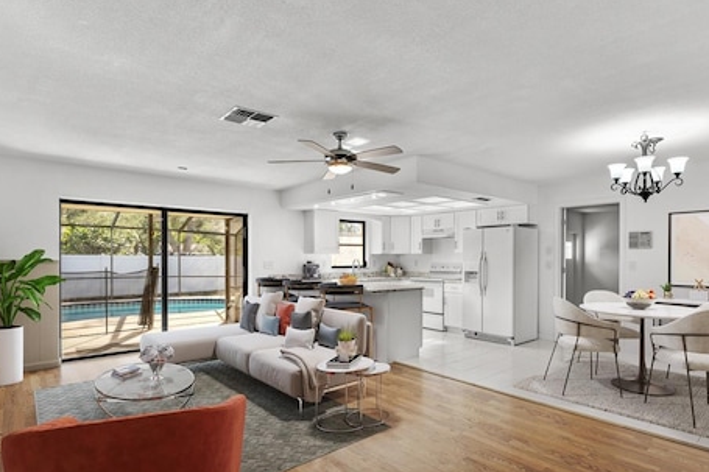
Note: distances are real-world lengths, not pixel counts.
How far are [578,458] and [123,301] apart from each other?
19.5ft

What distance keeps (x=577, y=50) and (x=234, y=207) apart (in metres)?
5.56

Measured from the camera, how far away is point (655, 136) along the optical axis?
405cm

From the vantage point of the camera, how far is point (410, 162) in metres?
4.97

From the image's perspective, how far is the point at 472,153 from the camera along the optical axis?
4863mm

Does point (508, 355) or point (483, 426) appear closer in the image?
point (483, 426)

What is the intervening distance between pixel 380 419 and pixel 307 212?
15.7 feet

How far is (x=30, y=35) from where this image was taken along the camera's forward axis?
98.1 inches

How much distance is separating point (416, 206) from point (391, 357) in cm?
266

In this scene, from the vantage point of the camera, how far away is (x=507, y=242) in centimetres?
648

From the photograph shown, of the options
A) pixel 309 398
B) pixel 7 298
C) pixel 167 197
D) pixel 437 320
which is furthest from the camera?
pixel 437 320

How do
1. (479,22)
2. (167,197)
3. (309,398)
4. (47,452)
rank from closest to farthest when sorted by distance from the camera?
(47,452) → (479,22) → (309,398) → (167,197)

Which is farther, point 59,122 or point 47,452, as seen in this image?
point 59,122

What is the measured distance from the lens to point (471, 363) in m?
5.25

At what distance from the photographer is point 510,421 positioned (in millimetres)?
3417

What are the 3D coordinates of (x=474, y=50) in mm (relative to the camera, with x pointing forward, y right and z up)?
(2540, 685, 1041)

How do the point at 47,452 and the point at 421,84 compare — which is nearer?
the point at 47,452

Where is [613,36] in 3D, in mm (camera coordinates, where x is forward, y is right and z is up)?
(2322, 1360, 1039)

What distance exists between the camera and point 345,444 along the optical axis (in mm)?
3070

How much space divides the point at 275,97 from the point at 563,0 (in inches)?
78.5

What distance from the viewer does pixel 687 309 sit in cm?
433

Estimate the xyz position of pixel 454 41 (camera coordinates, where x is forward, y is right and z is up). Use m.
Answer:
(2.44, 0.54, 1.05)

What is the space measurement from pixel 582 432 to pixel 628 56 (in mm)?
2592
